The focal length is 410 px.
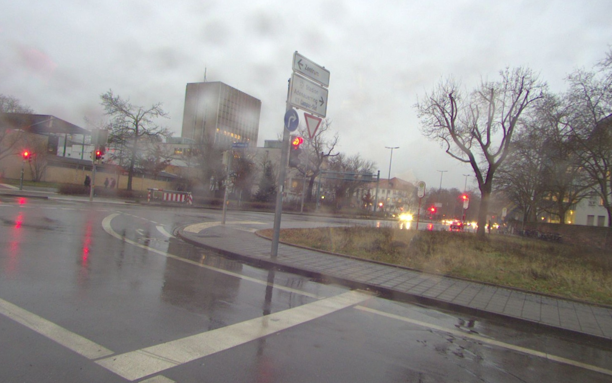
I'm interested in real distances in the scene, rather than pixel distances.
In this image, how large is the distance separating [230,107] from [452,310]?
727cm

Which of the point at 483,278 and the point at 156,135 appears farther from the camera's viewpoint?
the point at 156,135

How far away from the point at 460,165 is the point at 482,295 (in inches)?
663

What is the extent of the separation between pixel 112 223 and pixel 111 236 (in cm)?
312

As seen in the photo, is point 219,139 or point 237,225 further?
point 219,139

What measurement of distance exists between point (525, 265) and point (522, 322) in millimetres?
6923

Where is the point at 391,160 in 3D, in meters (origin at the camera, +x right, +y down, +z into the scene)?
(14.92, -5.27, 73.52)

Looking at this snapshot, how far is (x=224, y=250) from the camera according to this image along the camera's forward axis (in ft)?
36.5

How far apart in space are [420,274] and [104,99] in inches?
1963

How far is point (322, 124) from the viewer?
39.1 ft

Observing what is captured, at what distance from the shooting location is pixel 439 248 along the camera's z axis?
49.0ft

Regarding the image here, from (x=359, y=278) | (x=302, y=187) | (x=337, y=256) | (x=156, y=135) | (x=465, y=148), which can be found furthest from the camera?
(x=302, y=187)

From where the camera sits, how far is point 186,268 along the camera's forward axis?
27.5 feet

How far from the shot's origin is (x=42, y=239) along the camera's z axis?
30.9 ft

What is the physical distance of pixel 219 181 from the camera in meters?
69.9

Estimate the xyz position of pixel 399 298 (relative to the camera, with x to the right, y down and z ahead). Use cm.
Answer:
(188, 207, 832)

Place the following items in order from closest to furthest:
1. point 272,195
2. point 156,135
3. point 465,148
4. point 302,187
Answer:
point 465,148 → point 156,135 → point 302,187 → point 272,195

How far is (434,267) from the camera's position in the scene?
11.6 m

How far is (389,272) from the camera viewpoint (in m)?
10.5

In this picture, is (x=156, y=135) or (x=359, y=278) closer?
(x=359, y=278)

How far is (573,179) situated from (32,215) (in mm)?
46683

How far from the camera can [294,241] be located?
14.1 m

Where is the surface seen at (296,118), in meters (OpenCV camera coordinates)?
(-0.27, -1.90, 11.30)
